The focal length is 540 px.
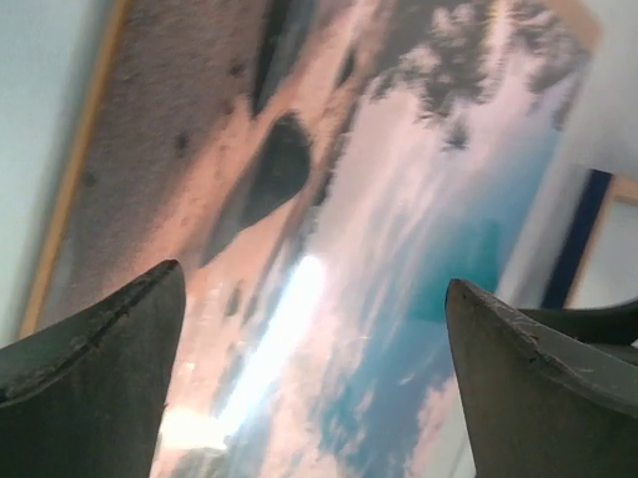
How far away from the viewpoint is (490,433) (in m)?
0.115

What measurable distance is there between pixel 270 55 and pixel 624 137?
0.371 m

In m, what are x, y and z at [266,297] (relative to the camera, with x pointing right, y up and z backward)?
(-0.024, -0.027, -0.245)

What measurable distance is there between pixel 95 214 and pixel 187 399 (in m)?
0.098

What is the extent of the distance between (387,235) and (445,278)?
7.2 cm

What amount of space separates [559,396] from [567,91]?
32.3cm

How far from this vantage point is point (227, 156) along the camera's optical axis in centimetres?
20.5

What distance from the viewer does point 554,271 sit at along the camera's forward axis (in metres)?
0.449

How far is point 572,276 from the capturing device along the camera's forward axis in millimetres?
446

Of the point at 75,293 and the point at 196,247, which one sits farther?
the point at 196,247

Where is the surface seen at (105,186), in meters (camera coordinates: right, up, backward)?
(-0.071, 0.018, -0.179)

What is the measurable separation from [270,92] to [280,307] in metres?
0.100

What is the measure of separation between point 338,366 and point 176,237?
5.31 inches

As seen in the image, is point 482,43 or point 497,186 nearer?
point 482,43

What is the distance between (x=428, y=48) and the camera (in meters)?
0.255

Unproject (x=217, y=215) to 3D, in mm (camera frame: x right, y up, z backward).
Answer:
(-40, 9, -212)

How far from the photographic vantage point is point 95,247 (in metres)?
0.184

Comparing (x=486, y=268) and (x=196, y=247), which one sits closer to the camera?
(x=196, y=247)

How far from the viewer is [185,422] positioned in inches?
9.44

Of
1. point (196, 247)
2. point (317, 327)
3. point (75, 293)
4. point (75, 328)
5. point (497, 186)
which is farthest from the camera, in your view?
point (497, 186)

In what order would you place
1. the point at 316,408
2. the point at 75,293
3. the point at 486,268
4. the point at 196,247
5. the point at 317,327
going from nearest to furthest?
the point at 75,293
the point at 196,247
the point at 317,327
the point at 316,408
the point at 486,268

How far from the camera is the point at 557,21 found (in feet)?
1.041

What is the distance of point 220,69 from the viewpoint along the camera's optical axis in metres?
0.190
